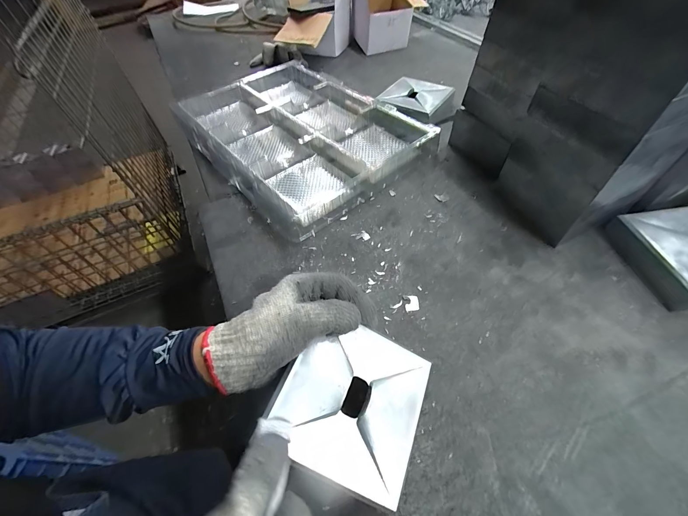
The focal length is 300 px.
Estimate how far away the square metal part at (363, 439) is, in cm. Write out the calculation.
Edge pixels: (266, 410), (402, 485)
True span ≈ 13.6 cm
Apparent span = √((402 − 266)² + (485 − 410)²) = 155 px
Depth = focal length × true span ÷ apparent span = 300 × 13.6 ÷ 155 = 26.3 cm
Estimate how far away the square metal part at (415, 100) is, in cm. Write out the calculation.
Edge pixels: (377, 96), (453, 114)
True span ≈ 16.6 cm
Apparent span = √((453 − 377)² + (114 − 96)²) = 78 px
Depth = focal length × true span ÷ apparent span = 300 × 16.6 ÷ 78 = 63.8 cm
